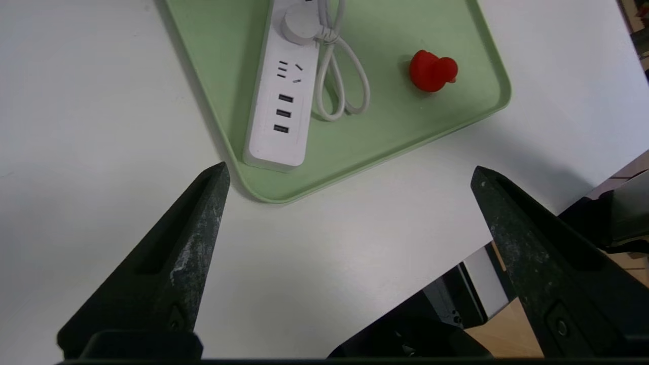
Relative to the white power strip, tell me if the green tray at (456, 114) is right or left in the image.
right
Across the image, toward the small red rubber duck, which way does the white power strip need to go? Left or right?
right
Does the small red rubber duck measure under 80 millimetres across?
Yep
